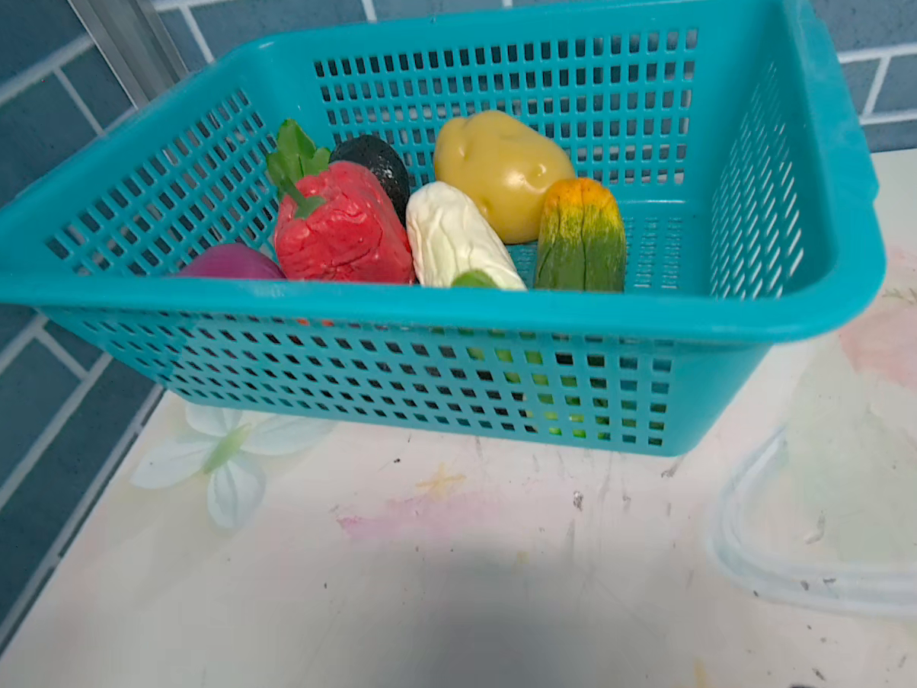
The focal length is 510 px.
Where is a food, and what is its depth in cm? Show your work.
Position in the image: (580, 239)
Edges: (540, 232), (625, 237)
Size in pixels = √((625 − 540)² + (237 − 232)²) = 85 px
Actual size ≈ 4.5 cm
Distance = focal length × actual size / size in pixels = 510 × 4.5 / 85 = 27.0 cm
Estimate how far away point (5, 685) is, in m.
0.211
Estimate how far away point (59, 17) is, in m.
0.313
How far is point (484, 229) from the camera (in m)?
0.286
